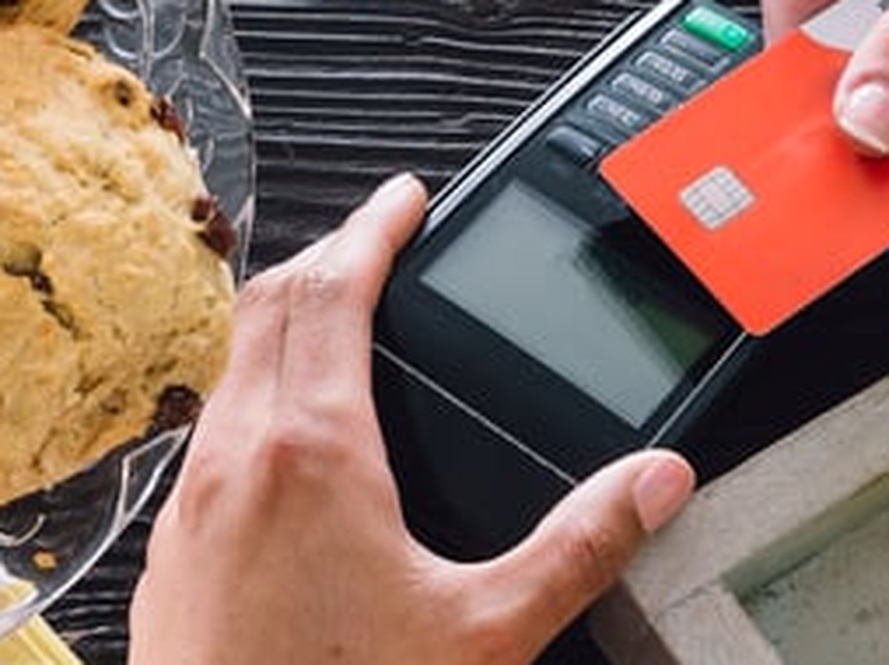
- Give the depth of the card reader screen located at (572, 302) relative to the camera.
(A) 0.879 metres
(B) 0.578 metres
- (A) 0.879 metres
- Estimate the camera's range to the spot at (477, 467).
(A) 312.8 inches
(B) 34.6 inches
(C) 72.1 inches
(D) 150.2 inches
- (B) 34.6 inches
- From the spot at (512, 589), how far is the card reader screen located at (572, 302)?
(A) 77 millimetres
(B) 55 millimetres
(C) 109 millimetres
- (A) 77 millimetres
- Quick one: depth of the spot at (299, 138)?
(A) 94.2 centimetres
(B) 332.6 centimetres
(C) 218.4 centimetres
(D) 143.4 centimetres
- (A) 94.2 centimetres
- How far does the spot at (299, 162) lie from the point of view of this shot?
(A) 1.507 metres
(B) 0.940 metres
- (B) 0.940 metres
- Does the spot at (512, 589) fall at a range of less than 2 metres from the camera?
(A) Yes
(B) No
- (A) Yes
